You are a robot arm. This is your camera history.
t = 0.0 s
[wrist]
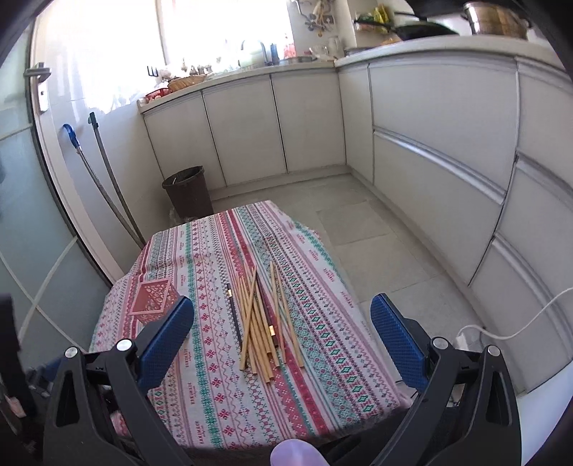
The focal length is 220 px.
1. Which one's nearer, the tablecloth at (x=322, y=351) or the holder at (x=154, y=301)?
The tablecloth, I think.
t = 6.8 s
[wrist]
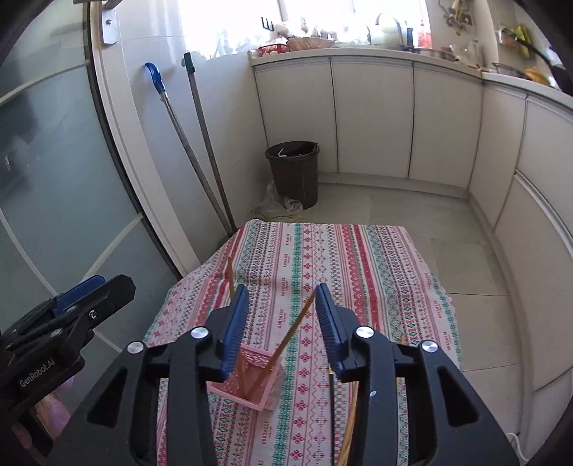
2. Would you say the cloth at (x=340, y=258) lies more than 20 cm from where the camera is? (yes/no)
Yes.
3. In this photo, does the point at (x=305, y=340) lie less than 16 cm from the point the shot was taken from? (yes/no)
No.
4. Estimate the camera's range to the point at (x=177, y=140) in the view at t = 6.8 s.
57 cm from the camera.
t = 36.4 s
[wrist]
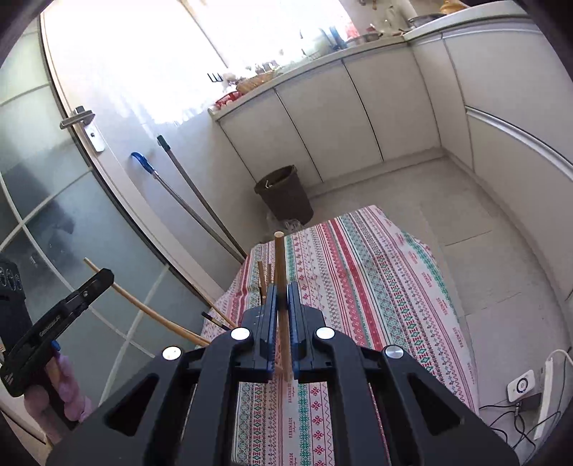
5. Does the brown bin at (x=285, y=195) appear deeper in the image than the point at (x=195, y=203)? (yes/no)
Yes.
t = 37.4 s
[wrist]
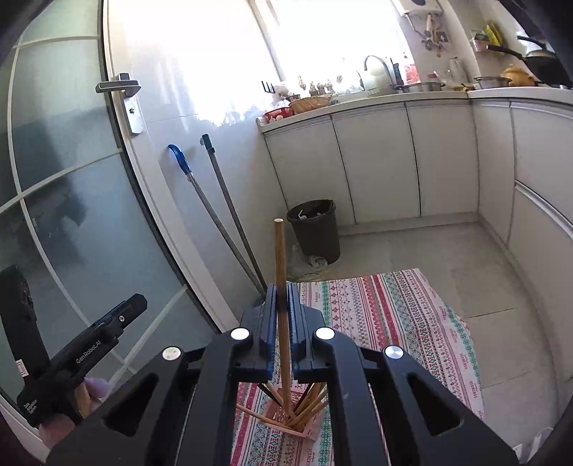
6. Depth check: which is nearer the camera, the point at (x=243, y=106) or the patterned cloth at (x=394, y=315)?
Going with the patterned cloth at (x=394, y=315).
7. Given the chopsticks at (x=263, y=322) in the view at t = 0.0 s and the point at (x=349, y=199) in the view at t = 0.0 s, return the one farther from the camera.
The point at (x=349, y=199) in the view at t = 0.0 s is further away.
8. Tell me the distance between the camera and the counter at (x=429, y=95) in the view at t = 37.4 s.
The counter at (x=429, y=95) in the view at t = 37.4 s sits about 73 cm away.
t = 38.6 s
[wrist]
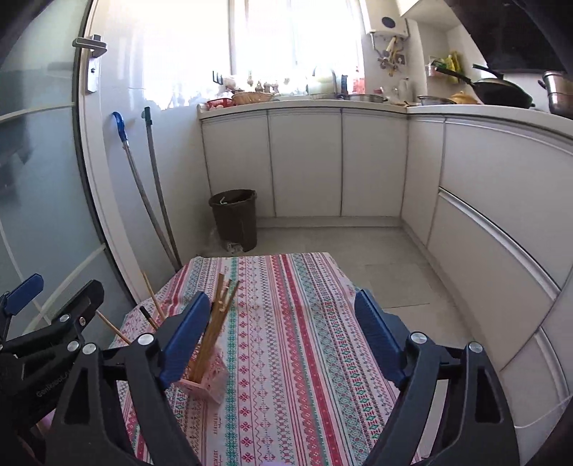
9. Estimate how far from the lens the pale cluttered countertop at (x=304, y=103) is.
Looks like 101 cm.
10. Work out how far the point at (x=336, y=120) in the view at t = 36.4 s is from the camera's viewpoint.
Estimated at 106 cm.
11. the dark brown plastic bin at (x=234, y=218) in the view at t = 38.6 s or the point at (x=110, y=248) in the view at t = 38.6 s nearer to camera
The point at (x=110, y=248) in the view at t = 38.6 s, by the look of it.
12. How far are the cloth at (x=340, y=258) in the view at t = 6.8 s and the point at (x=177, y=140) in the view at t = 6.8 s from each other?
Best guess: 57 cm.
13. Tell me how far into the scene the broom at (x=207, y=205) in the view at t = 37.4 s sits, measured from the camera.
About 66 cm.
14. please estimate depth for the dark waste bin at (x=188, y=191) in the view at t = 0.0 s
It's 107 cm away.
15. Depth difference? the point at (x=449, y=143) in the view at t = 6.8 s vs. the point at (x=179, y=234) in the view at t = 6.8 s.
About 29 cm.
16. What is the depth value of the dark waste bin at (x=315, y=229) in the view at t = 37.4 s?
I'd estimate 105 cm.
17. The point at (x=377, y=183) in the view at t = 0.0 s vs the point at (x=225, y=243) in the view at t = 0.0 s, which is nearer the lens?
Pretty sure it's the point at (x=225, y=243) in the view at t = 0.0 s.
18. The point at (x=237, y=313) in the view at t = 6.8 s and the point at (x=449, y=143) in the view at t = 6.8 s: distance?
I get 124 cm.
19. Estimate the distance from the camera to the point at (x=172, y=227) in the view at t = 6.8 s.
That's 49 cm.
